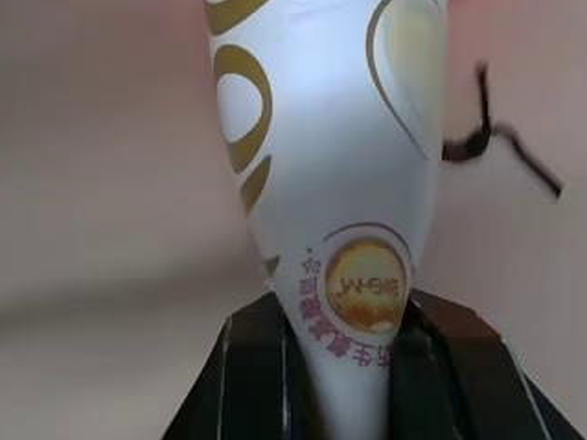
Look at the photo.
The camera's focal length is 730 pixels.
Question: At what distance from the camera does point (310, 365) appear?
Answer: 0.073 m

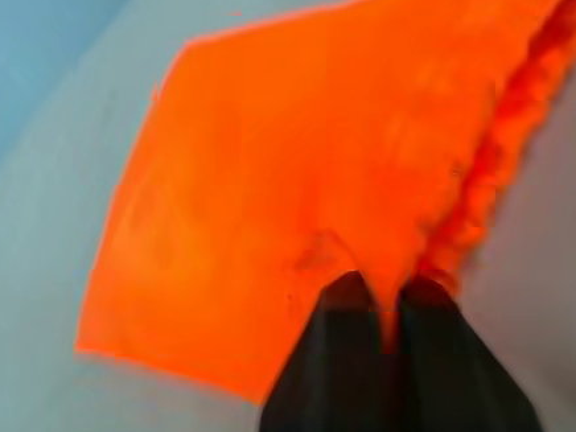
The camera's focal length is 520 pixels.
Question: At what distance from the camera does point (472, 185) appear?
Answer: 0.113 m

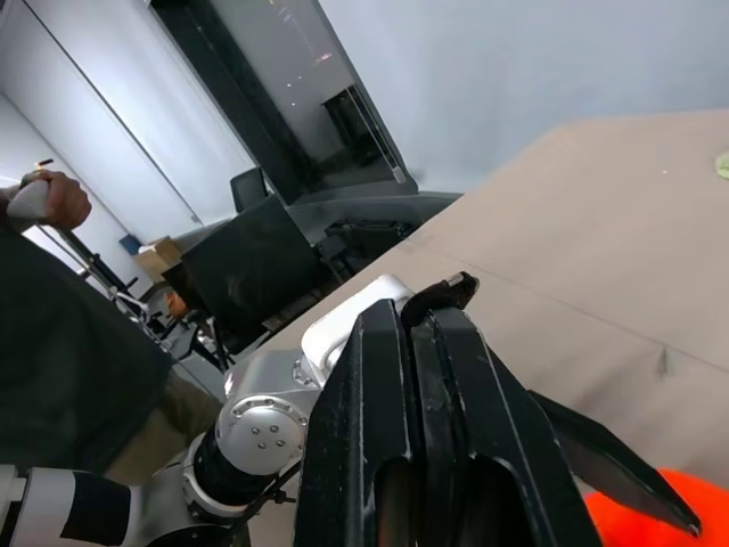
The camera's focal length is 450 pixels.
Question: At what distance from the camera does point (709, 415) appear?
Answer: 0.292 m

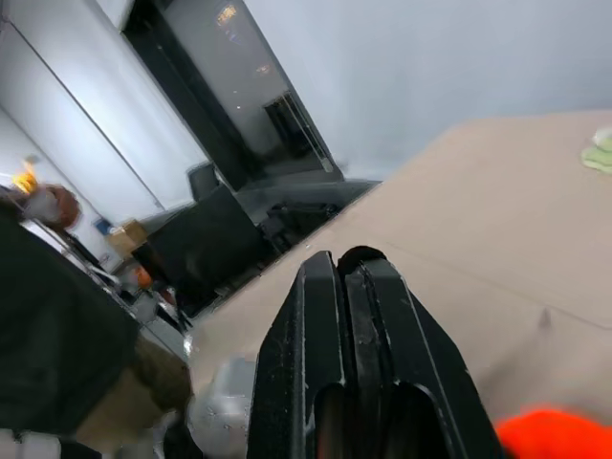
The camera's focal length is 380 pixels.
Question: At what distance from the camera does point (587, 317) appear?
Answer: 0.328 m

